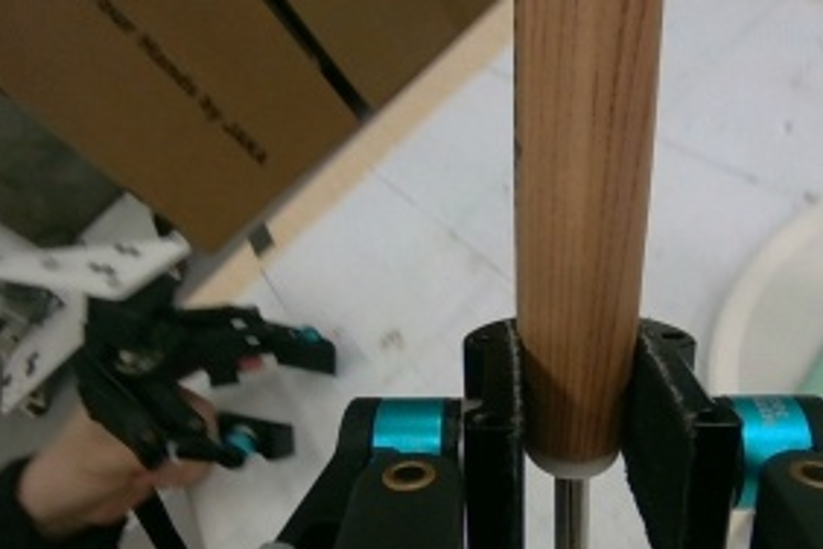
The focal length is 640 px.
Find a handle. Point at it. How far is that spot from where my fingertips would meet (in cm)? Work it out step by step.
Where the fingertips would meet: pixel (558, 386), depth ~ 11.2 cm
Handle: pixel (588, 39), depth ~ 7.3 cm
Ahead = object depth - fingertip depth = 7.3 - 11.2 = -3.9 cm
Right of the fingertips ~ 0.0 cm
Down from the fingertips ~ -4.2 cm
Straight-line distance = sqrt(ahead**2 + right**2 + down**2) = sqrt((-3.9)**2 + 0.0**2 + (-4.2)**2) = 5.7 cm
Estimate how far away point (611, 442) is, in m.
0.093
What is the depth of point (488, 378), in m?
0.082
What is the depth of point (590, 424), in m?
0.090
